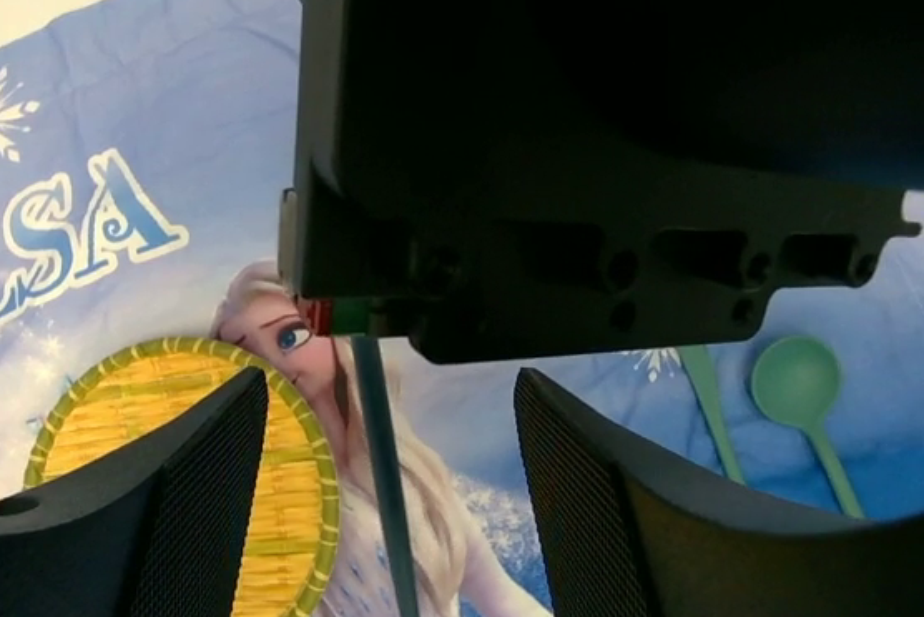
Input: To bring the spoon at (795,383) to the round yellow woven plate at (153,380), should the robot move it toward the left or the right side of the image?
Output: left
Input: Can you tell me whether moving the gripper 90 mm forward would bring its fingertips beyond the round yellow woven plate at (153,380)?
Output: no
